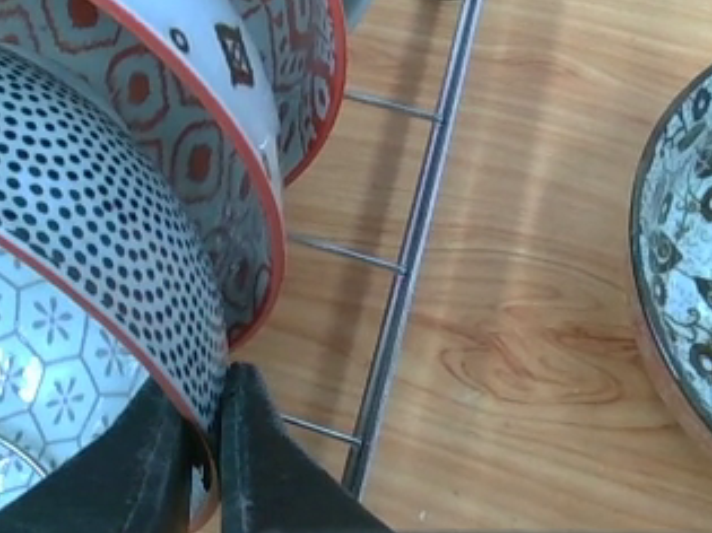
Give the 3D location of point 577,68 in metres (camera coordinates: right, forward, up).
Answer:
(0.064, 0.269, 0.058)

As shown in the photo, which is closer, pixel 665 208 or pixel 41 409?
pixel 41 409

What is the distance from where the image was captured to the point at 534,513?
223 millimetres

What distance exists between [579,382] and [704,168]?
0.06 m

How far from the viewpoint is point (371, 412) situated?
15.8cm

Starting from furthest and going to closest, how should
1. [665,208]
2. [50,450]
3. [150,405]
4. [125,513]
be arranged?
1. [665,208]
2. [50,450]
3. [150,405]
4. [125,513]

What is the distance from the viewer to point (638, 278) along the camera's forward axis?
0.602ft

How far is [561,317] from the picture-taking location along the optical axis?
241 mm

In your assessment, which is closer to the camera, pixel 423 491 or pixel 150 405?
pixel 150 405

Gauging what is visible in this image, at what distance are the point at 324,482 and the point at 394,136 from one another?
17.5 cm

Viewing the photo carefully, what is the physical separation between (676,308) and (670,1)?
10.6cm

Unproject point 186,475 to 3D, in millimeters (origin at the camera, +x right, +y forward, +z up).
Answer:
(-22, 112, -27)

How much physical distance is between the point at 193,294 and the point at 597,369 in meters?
0.14

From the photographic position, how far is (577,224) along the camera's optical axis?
0.824 feet

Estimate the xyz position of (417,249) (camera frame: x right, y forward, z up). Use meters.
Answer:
(0.011, 0.166, 0.003)

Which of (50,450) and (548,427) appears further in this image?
(548,427)

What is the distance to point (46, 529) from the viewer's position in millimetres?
77

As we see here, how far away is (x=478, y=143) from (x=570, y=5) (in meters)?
0.06

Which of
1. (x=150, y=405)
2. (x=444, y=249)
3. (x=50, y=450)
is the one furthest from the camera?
(x=444, y=249)

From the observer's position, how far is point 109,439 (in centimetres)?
10.4

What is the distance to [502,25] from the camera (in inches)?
10.75

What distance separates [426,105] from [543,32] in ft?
0.14

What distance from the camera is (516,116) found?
0.26 meters
